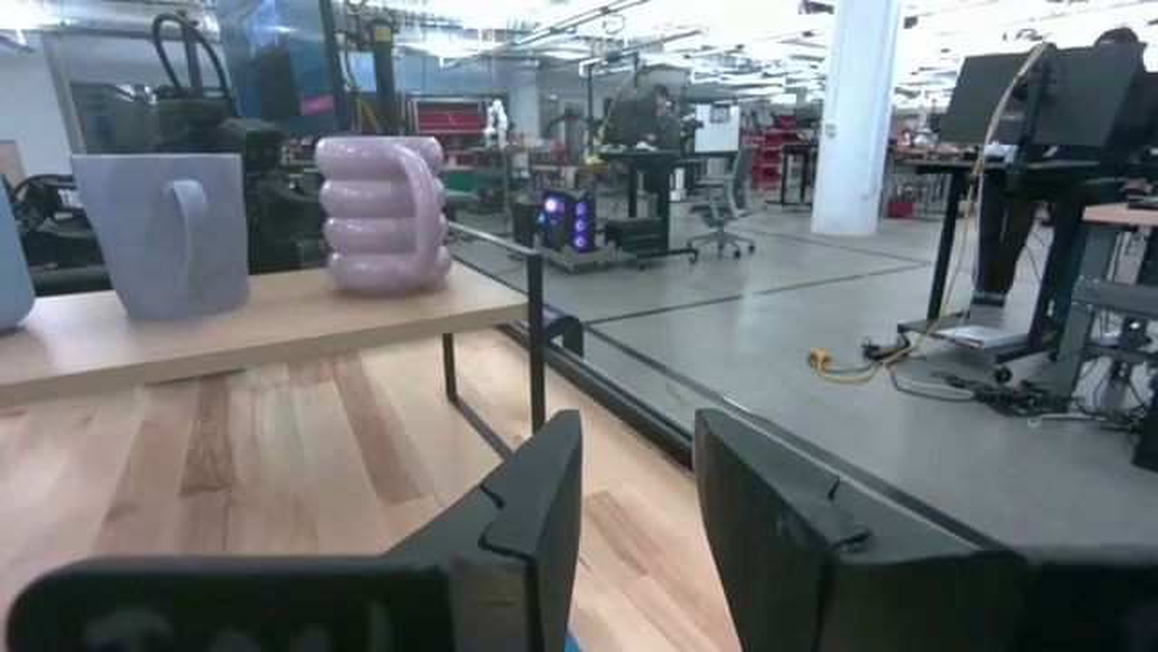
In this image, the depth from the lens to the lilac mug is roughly thirty-nine centimetres.
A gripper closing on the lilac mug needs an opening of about eight centimetres.
